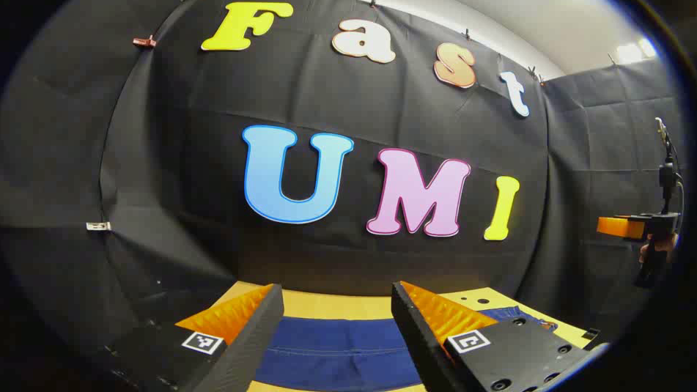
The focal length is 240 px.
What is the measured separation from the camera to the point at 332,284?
2.591 ft

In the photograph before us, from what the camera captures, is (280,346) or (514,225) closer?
(280,346)

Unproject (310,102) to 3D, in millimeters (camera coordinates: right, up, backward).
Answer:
(-121, 342, -693)

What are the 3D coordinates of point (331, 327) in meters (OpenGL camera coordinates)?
(-0.045, -0.453, -0.603)

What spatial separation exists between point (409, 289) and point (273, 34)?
0.954 metres

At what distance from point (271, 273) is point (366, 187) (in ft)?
1.561

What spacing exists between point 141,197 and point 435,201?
1.051m

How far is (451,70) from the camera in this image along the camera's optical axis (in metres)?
0.780

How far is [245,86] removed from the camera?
2.125 ft

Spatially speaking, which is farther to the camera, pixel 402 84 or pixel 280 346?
pixel 402 84

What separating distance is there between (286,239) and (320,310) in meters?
0.302

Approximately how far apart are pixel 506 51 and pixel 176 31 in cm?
174.7

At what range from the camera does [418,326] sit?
89mm

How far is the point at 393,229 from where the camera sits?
0.778 metres

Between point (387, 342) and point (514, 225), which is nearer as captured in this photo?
point (387, 342)

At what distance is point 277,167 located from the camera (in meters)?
0.688

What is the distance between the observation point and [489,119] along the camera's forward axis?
810 mm

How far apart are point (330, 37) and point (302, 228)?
790 mm

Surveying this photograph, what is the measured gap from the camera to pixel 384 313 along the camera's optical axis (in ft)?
2.346

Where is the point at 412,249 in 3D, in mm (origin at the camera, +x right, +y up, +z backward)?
(234, -222, -808)

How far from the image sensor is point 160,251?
2.017 feet
